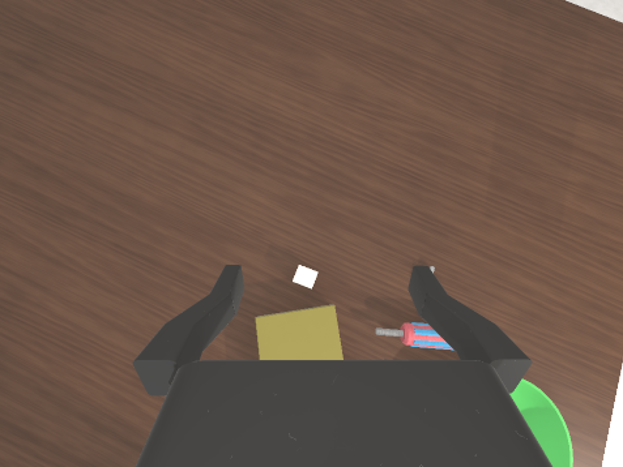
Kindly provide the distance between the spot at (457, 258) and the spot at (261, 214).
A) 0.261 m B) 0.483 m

A) 0.261 m

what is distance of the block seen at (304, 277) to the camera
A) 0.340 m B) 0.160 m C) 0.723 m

A) 0.340 m

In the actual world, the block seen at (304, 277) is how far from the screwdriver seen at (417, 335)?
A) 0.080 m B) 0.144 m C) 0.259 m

B) 0.144 m

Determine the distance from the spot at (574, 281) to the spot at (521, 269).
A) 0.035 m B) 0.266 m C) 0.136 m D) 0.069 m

D) 0.069 m

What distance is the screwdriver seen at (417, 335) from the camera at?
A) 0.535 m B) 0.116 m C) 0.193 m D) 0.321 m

D) 0.321 m

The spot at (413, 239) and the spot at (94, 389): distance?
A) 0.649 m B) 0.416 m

B) 0.416 m

